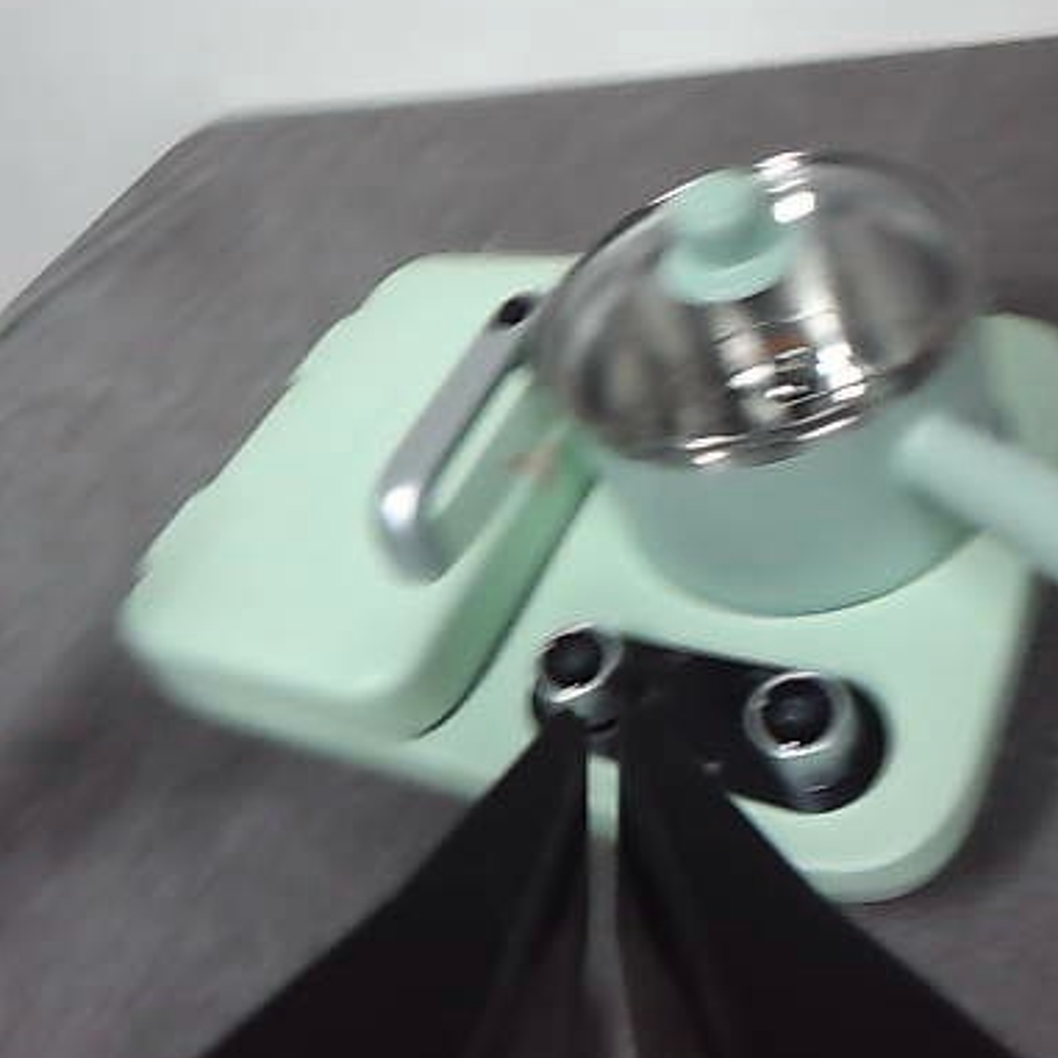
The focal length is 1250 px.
The true width of the lid seen at (787, 292) is 94 millimeters.
The real-world length of the lid seen at (787, 292) comes to approximately 150 millimeters.
